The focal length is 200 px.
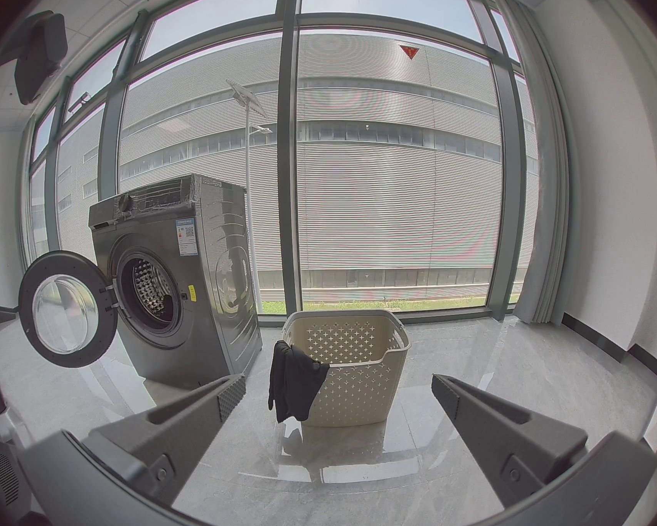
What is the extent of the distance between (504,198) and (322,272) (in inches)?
54.13

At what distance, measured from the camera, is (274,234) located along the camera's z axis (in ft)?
3.76

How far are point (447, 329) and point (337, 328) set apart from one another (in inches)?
34.00

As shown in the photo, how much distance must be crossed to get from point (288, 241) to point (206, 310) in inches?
22.18

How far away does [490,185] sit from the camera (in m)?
1.08

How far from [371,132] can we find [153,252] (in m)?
1.18

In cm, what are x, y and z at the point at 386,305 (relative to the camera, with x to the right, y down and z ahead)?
(38.2, 28.2, 128.0)

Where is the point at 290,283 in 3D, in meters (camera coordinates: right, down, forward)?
(-0.209, 0.113, 1.090)

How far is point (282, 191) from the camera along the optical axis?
981mm

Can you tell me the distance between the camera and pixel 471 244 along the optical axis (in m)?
1.18

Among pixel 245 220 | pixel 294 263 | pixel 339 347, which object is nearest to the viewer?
pixel 339 347

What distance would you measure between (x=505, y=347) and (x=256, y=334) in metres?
1.43

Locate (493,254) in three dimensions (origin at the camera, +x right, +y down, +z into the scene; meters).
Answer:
(1.199, -0.079, 1.203)

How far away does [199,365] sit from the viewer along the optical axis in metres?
0.63

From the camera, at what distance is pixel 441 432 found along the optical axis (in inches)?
19.40

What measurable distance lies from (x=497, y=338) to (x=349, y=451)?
1.13 metres

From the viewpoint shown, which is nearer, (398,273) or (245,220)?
(245,220)

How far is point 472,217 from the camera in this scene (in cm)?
113.6

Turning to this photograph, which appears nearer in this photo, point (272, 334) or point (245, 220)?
point (245, 220)

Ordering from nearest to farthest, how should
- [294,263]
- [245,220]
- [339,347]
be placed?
[339,347] < [245,220] < [294,263]

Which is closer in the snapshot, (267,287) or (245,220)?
(245,220)

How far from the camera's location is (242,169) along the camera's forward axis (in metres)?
1.07

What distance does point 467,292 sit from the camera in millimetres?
1273
